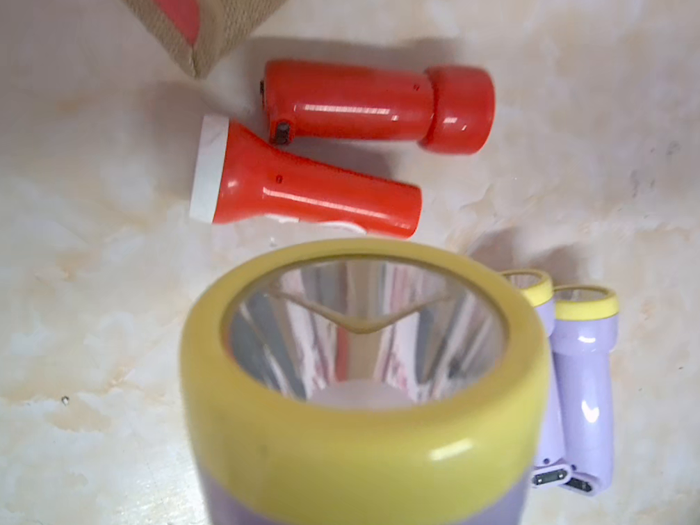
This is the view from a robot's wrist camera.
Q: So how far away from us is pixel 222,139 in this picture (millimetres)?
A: about 208 mm
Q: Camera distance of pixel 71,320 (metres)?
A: about 0.233 m
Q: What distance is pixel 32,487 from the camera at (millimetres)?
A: about 231 mm
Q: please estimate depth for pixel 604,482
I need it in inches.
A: about 11.6 in
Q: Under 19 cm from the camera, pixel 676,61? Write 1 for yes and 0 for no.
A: 0
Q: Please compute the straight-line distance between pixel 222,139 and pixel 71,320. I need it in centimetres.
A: about 11.7 cm
